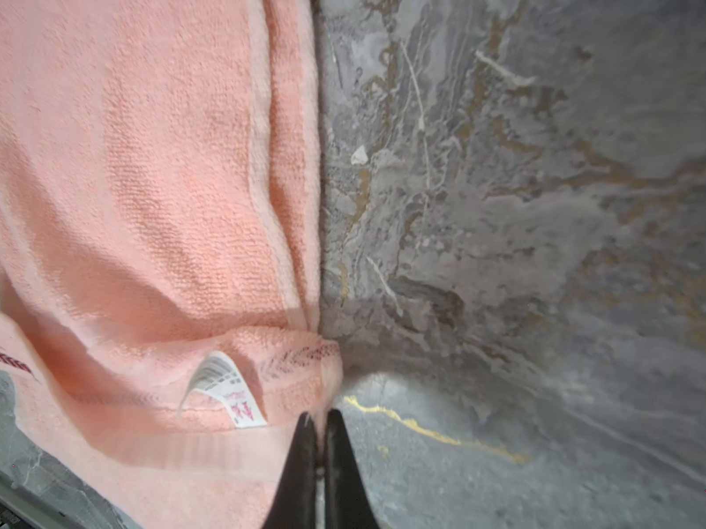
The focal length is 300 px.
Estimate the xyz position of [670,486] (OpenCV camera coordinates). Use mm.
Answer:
(85, 56, 92)

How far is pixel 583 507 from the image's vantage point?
0.101 m

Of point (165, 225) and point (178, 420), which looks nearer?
point (165, 225)

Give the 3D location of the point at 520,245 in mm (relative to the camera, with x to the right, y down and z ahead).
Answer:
(48, -5, 93)

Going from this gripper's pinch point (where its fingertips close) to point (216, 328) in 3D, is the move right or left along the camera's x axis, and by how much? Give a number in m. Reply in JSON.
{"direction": "left", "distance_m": 0.048}

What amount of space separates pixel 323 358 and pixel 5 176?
0.738 feet

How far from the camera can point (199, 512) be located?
0.160 meters

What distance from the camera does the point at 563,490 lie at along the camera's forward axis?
0.333ft

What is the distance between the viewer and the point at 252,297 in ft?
0.385

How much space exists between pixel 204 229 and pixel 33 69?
0.132 metres

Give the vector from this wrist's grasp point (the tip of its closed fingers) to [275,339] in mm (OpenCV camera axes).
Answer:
(-18, -22, 18)

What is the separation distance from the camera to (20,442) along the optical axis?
0.279 meters

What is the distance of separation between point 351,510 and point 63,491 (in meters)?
0.373

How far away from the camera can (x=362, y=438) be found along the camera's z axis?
124 millimetres

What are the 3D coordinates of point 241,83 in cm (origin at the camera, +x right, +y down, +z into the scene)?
(-4.0, -6.0, 10.0)

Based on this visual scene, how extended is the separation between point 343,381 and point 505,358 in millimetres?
58

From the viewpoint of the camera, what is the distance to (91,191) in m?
0.131

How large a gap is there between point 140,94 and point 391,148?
10.3 centimetres

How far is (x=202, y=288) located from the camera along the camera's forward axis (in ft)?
0.398

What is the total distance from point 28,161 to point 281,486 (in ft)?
0.714

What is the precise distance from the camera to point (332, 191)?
109 mm

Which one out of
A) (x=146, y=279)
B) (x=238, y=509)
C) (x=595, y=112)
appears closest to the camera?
(x=595, y=112)

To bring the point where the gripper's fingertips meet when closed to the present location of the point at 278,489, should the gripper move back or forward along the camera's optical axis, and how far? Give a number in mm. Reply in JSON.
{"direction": "back", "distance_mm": 32}

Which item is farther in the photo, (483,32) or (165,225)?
(165,225)

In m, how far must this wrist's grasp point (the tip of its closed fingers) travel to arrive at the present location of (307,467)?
0.026

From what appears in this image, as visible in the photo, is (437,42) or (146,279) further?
(146,279)

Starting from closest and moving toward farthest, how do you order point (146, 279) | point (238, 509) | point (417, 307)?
point (417, 307), point (146, 279), point (238, 509)
